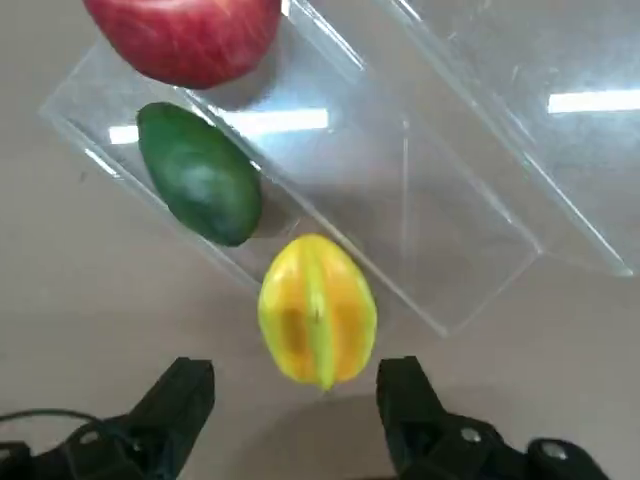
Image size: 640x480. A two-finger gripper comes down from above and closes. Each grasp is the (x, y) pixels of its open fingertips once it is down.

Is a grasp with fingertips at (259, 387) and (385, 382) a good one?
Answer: No

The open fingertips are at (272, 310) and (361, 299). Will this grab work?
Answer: No

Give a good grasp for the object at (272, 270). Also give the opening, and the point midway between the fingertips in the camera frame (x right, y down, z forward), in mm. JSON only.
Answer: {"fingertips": [[249, 312], [384, 298]], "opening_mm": 90, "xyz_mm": [-4, 41, 256]}

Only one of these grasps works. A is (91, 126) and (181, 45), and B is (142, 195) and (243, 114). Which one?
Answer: B

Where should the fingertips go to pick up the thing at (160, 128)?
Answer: [[159, 208], [250, 131]]

